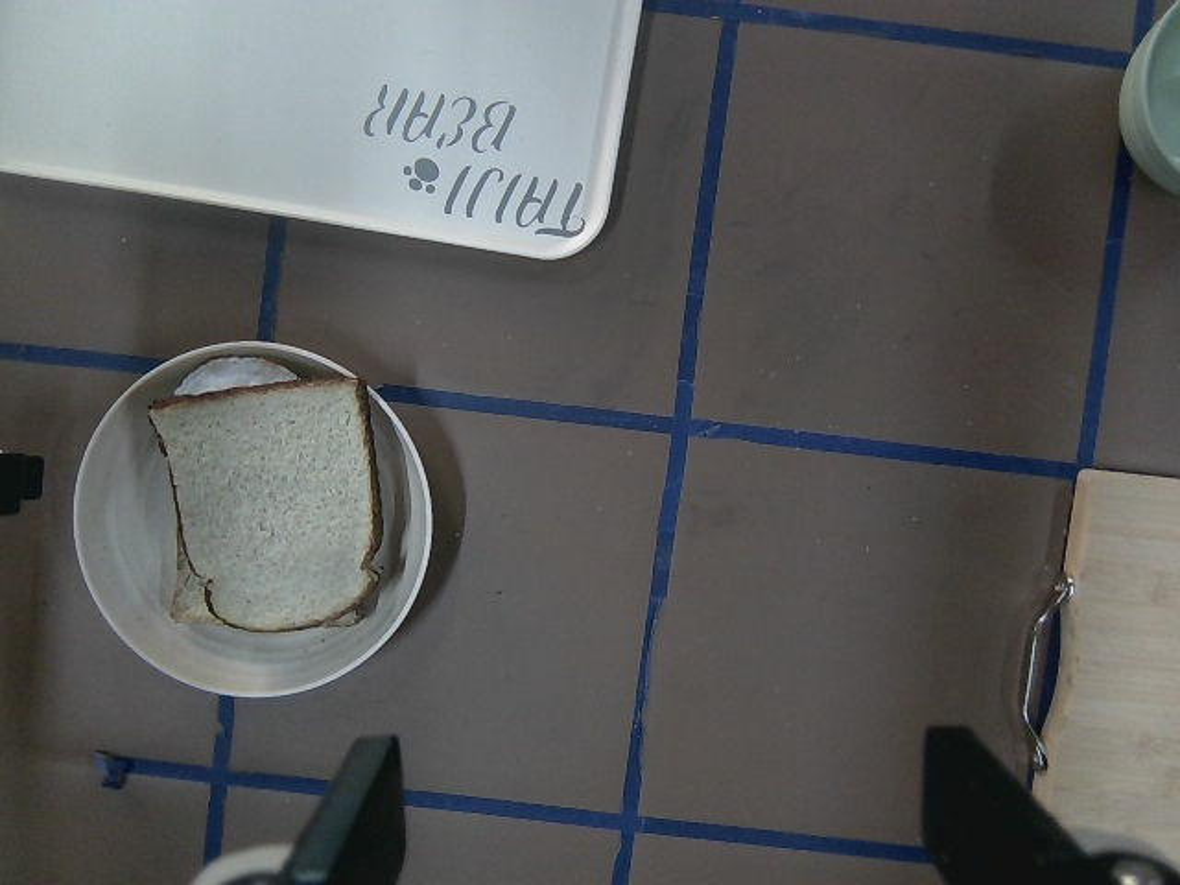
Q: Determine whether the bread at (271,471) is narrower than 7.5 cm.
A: no
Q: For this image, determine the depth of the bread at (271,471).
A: about 46.2 cm
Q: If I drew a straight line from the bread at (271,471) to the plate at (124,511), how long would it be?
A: about 10.6 cm
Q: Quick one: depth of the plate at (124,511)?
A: about 49.5 cm
